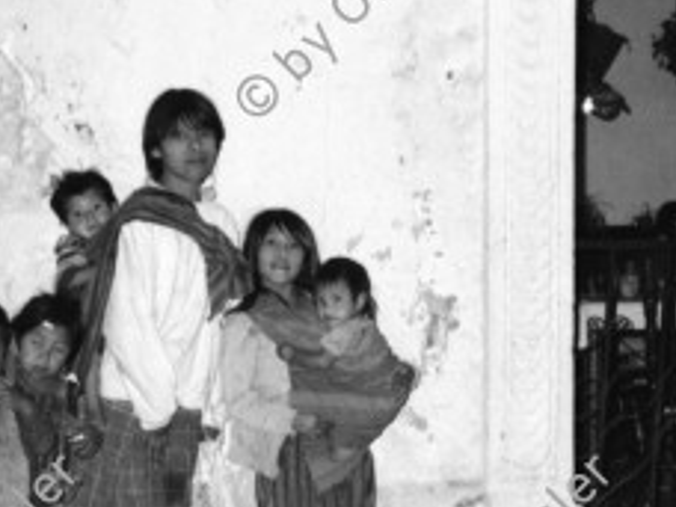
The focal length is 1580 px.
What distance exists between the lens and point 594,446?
5959 mm

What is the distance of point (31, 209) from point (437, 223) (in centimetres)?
137

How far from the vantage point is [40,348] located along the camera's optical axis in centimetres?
487

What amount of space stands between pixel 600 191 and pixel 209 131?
360 inches

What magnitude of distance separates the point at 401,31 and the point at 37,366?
5.52 ft

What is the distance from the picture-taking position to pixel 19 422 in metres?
4.77

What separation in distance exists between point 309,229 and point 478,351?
0.77m

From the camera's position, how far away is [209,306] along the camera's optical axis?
482 centimetres

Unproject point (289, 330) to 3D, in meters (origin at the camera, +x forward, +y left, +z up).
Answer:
(4.99, 0.15, -0.24)

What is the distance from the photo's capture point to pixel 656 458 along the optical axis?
19.5 feet

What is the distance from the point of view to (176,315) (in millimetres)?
4731

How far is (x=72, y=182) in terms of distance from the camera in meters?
5.12

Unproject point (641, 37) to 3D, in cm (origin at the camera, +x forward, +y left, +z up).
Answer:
(1368, -264, 188)

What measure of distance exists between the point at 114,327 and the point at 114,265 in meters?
0.19

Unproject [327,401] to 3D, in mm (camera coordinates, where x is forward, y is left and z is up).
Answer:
(5020, 32, -471)

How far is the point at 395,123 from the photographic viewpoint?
17.9 ft

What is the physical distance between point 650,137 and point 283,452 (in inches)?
366

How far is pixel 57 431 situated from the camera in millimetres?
4849
